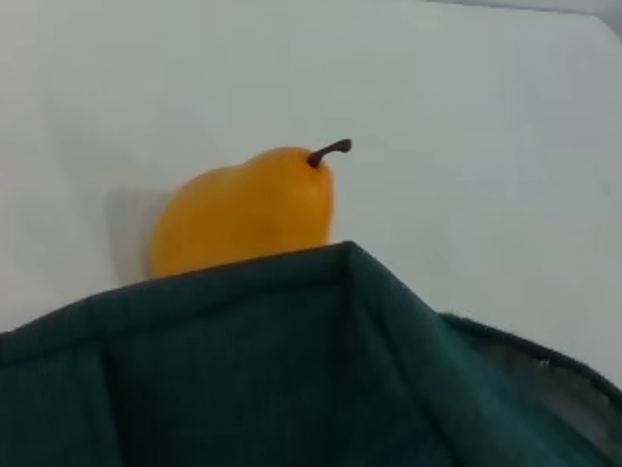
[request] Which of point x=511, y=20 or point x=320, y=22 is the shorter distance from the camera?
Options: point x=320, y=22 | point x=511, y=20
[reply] point x=320, y=22
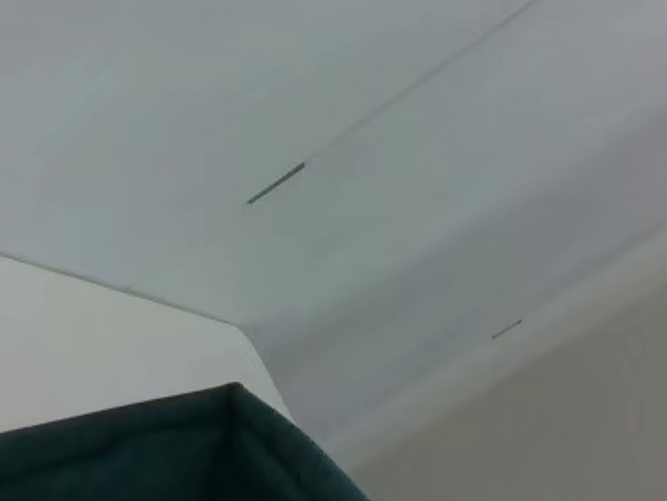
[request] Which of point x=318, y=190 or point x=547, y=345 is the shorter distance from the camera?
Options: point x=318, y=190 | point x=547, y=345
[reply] point x=318, y=190
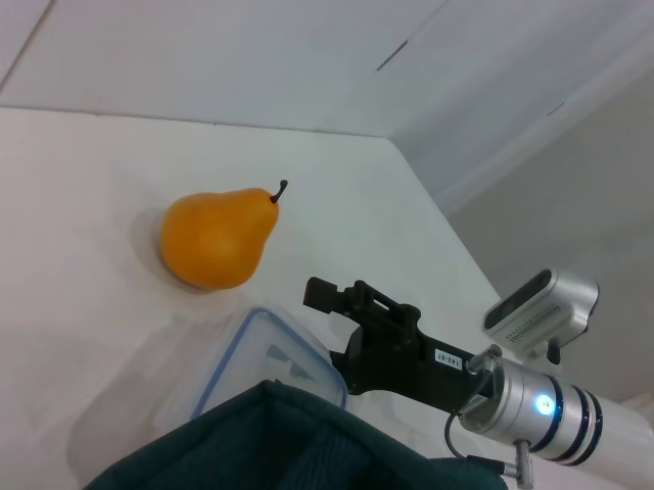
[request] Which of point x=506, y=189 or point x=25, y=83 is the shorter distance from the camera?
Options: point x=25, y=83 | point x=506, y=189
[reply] point x=25, y=83
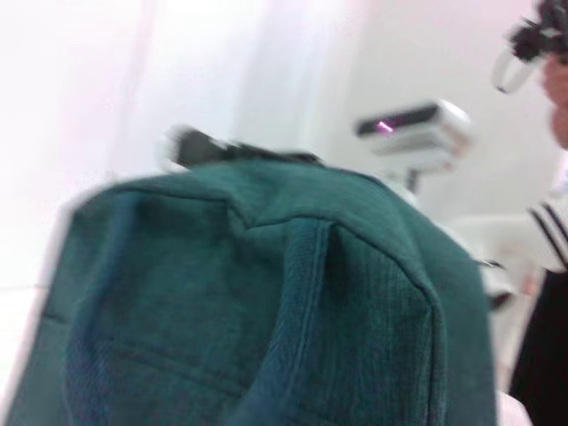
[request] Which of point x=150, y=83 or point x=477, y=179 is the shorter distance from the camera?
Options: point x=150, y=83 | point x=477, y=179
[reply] point x=150, y=83
